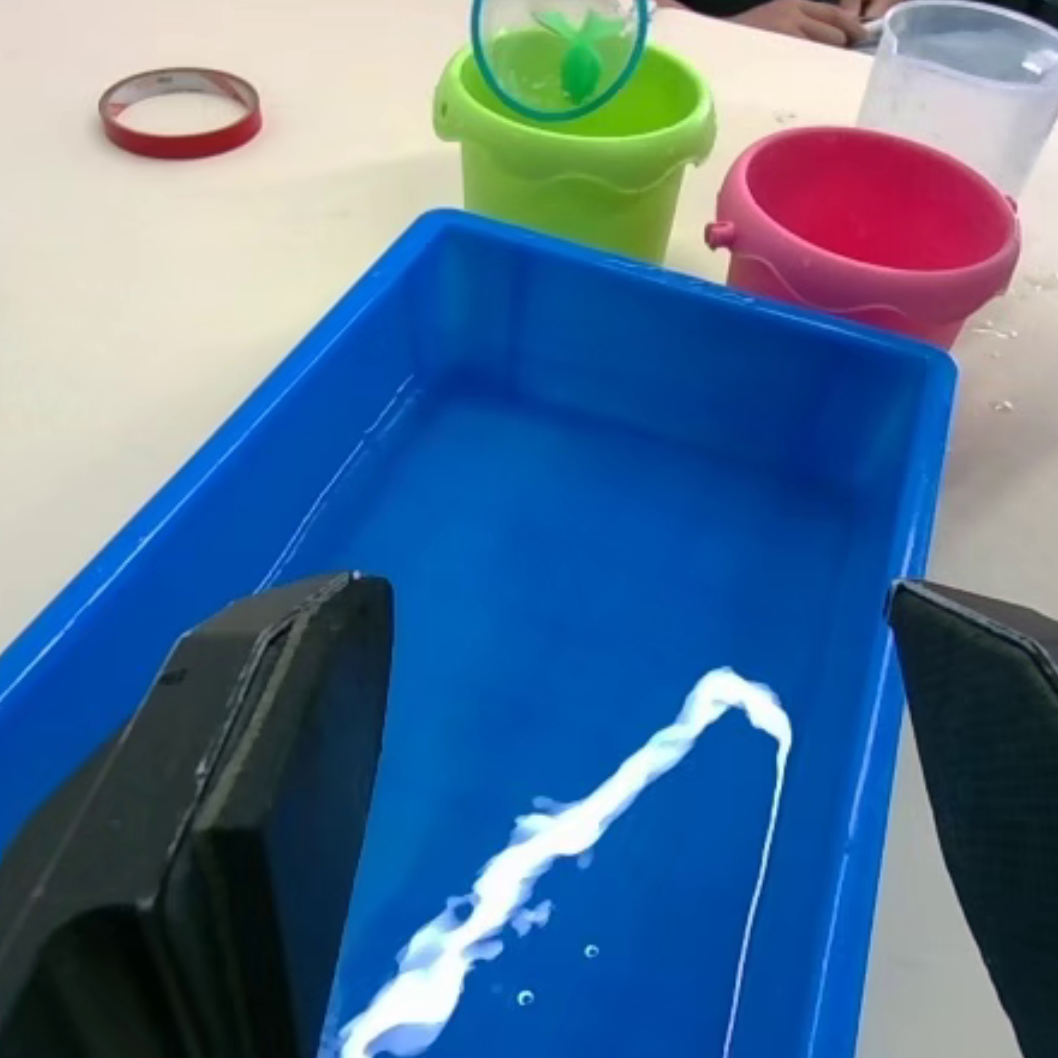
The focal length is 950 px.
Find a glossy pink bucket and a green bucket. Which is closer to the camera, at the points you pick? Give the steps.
Glossy pink bucket: at (866, 227), depth ≈ 40.6 cm
Green bucket: at (595, 179), depth ≈ 34.7 cm
Depths: 34.7 < 40.6
Answer: green bucket
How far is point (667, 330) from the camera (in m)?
0.32
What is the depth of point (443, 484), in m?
0.32
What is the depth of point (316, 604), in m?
0.08
